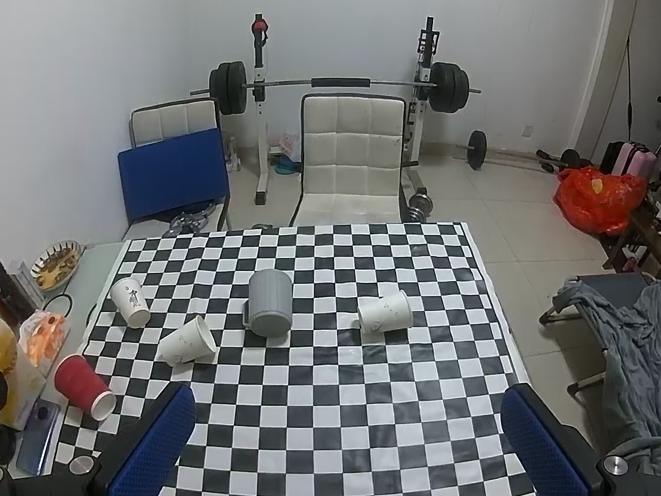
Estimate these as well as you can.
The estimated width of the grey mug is 8.6 cm.
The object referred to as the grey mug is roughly 12.9 cm long.
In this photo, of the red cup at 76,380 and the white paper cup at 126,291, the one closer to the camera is the red cup.
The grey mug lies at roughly 64.3 cm from the camera.
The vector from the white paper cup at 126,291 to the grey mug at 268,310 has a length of 31.9 cm.
